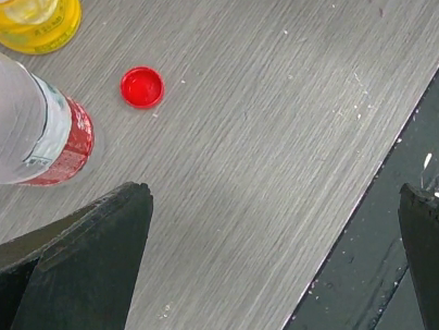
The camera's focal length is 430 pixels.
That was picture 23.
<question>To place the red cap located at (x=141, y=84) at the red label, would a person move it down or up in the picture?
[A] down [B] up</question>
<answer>[A] down</answer>
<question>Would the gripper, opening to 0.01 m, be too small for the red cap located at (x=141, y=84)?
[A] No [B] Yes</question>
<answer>[B] Yes</answer>
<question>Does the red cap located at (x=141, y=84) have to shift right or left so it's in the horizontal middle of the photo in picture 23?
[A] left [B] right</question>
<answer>[B] right</answer>
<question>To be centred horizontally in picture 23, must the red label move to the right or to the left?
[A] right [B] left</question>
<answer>[A] right</answer>
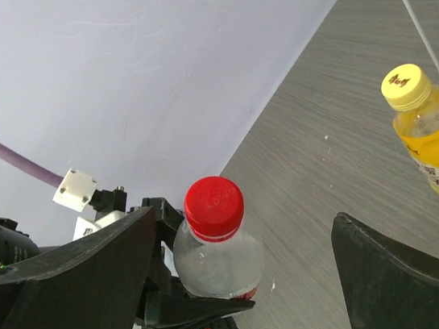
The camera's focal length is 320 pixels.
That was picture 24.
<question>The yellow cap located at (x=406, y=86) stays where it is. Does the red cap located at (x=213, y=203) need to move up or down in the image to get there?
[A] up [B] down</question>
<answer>[A] up</answer>
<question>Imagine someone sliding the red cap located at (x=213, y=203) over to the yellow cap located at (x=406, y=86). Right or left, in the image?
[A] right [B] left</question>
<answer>[A] right</answer>
